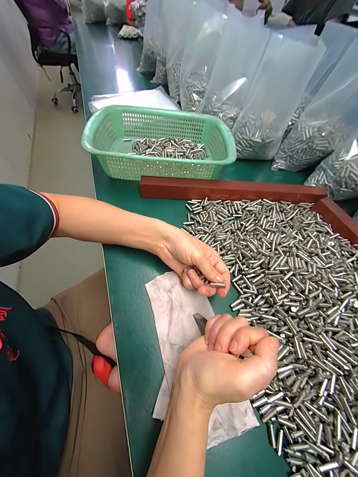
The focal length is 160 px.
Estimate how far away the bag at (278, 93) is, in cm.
36.9
